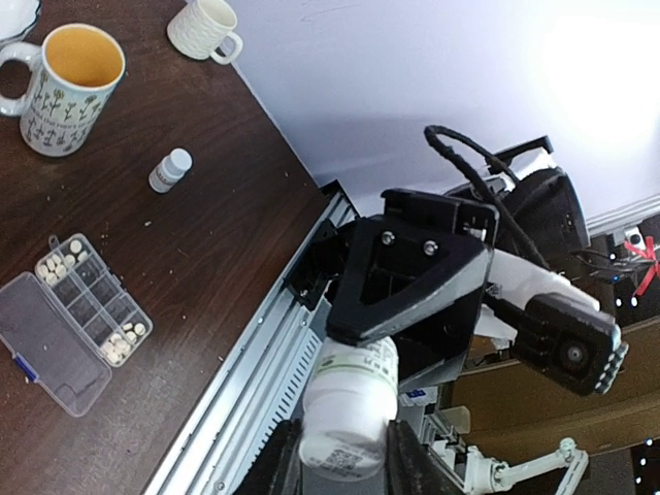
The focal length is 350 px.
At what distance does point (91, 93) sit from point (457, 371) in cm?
34.8

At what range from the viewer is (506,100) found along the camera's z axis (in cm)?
54.6

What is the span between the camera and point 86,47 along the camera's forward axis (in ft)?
0.780

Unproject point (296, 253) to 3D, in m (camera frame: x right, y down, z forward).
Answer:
(-0.072, -0.007, 0.576)

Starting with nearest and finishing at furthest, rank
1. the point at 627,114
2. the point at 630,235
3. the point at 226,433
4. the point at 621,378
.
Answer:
the point at 226,433 < the point at 627,114 < the point at 630,235 < the point at 621,378

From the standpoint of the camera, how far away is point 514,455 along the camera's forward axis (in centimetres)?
216.4

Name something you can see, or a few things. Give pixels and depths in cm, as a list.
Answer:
- small grey-capped bottle [170, 170]: 36.3 cm
- box [88, 310]: 27.2 cm

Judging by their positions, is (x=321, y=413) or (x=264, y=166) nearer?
(x=321, y=413)

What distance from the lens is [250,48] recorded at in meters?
0.620

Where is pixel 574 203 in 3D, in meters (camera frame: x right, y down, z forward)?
(0.156, -0.036, 0.193)

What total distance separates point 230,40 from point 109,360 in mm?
544

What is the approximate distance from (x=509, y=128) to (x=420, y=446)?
64.9 centimetres

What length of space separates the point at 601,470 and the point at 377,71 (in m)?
3.045

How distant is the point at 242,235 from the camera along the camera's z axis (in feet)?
1.605

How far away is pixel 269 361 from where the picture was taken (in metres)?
0.453

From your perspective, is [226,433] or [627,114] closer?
[226,433]

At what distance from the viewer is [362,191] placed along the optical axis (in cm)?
73.8

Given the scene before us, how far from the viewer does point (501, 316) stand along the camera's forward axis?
0.167 metres
